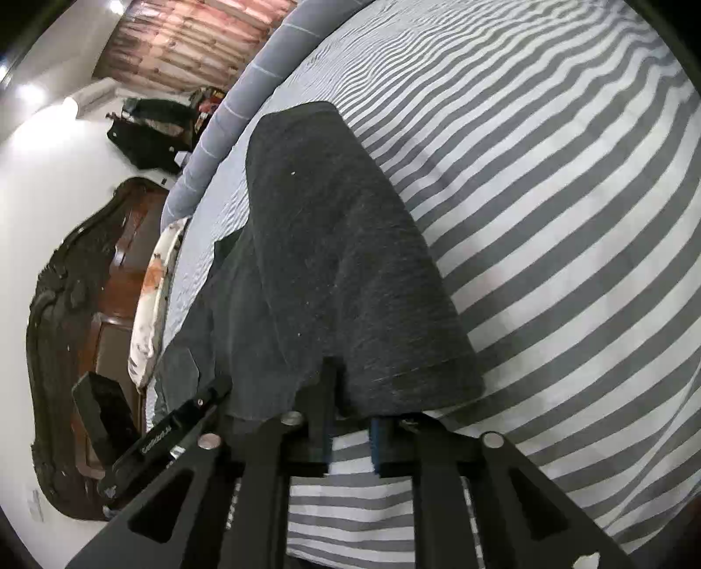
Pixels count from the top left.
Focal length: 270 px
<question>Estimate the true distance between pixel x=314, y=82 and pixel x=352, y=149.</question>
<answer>Somewhere around 376 mm.</answer>
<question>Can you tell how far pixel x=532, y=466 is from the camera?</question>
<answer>Its depth is about 49 mm.</answer>
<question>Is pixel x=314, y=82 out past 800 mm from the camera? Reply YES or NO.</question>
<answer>NO</answer>
